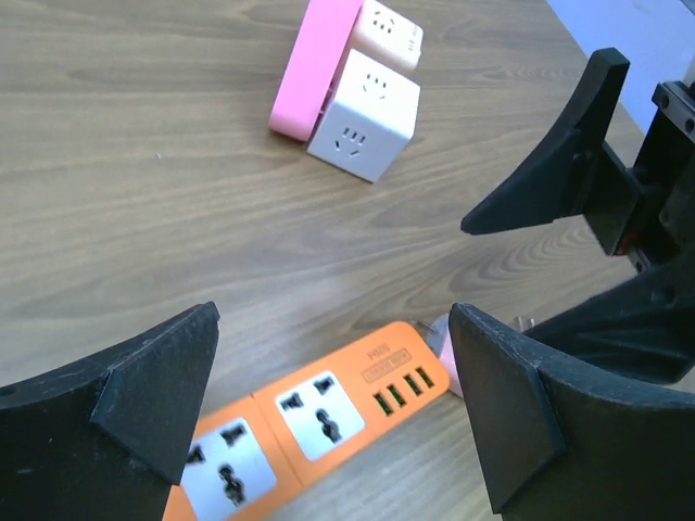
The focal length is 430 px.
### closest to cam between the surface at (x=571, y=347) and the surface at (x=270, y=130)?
surface at (x=571, y=347)

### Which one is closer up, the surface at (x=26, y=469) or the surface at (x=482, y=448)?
surface at (x=26, y=469)

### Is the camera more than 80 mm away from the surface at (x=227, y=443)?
Yes

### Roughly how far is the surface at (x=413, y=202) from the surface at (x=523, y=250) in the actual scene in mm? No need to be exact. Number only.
116

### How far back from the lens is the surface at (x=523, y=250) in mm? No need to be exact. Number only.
378

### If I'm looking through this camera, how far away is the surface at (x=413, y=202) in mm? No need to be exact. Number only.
343

